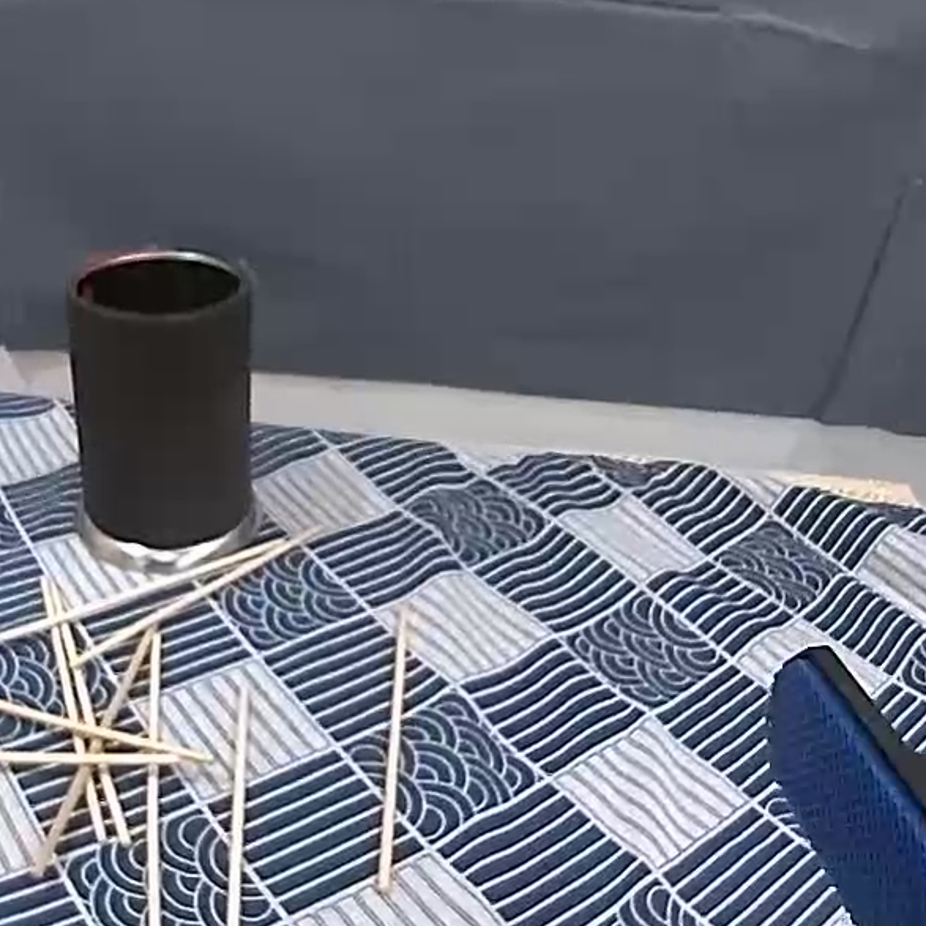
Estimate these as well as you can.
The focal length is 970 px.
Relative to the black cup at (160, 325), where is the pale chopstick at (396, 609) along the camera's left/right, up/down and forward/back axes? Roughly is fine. right: 5 in, then down: 6 in, then forward: 2 in
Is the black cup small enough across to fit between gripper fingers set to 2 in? no
